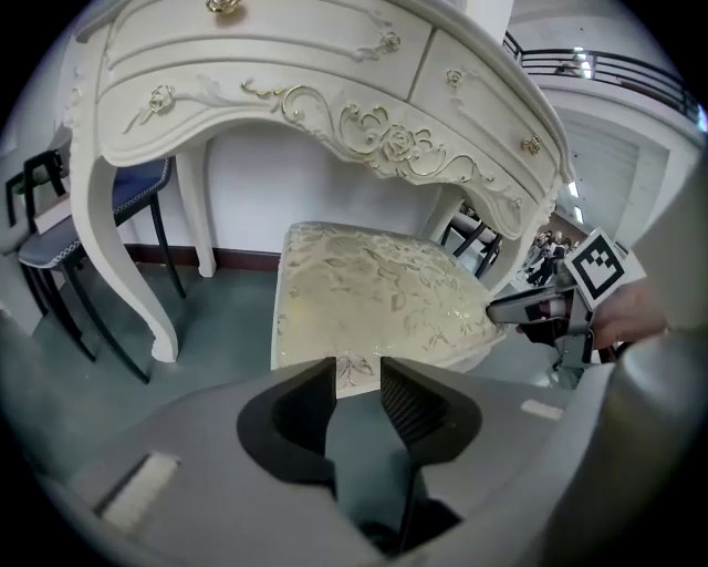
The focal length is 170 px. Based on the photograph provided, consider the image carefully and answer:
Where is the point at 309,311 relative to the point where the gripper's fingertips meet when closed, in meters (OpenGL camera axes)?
(-0.044, 0.030, -0.015)

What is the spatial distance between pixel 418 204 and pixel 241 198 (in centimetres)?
69.0

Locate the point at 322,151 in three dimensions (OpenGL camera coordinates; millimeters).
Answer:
(-109, 416, -450)

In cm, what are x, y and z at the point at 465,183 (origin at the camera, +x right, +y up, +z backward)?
(15.4, 13.9, -19.2)

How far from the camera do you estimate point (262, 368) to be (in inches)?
16.68

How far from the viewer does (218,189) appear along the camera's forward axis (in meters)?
0.432

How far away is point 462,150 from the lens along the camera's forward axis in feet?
0.528

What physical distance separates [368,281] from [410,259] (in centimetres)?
7.8

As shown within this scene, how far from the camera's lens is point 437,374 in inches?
2.65

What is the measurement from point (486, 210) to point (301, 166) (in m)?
0.532

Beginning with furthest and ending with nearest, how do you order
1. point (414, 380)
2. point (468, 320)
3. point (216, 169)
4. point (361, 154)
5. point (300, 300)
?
point (216, 169) > point (468, 320) > point (361, 154) > point (300, 300) > point (414, 380)

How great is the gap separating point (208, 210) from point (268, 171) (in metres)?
0.272

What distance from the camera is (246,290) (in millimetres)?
591

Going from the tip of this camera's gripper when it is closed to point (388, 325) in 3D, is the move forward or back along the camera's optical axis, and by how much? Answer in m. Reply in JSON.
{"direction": "forward", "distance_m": 0.021}

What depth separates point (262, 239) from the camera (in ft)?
1.988

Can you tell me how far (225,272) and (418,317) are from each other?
78.0 cm

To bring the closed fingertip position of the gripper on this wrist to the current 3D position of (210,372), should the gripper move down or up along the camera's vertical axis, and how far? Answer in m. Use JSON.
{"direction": "down", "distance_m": 0.210}

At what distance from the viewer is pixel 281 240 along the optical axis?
631 millimetres

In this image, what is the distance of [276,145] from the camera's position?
0.402 metres

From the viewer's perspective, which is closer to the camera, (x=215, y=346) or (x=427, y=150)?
(x=427, y=150)

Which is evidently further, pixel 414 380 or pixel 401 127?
pixel 401 127

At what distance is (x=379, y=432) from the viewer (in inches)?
15.20

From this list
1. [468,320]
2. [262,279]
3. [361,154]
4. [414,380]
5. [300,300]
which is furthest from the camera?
[262,279]

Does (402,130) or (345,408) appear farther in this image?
(345,408)

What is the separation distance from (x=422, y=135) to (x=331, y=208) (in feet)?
1.608

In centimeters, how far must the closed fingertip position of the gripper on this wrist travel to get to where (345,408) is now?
44.1

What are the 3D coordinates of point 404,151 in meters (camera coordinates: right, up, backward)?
(0.053, 0.145, -0.155)
